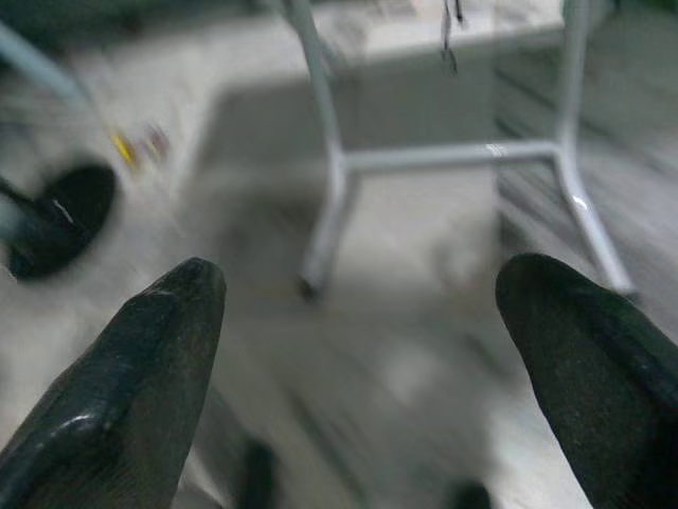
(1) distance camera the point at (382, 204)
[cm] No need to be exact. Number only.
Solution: 83
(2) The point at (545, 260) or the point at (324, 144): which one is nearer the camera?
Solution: point at (545, 260)
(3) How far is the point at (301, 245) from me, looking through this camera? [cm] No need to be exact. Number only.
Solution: 86
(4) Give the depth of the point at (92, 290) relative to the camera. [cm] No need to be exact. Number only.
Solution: 99
